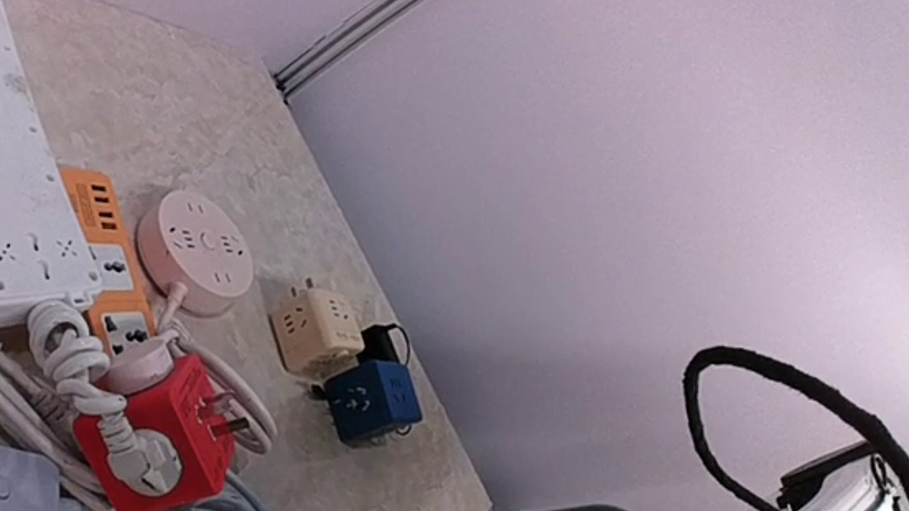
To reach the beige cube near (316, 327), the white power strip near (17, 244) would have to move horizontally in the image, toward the right.
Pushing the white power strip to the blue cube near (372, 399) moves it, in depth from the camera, farther
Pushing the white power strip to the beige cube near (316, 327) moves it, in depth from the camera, farther
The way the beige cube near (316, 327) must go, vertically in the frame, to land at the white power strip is up.
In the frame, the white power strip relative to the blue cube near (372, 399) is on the left.
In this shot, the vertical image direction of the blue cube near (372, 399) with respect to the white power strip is down.
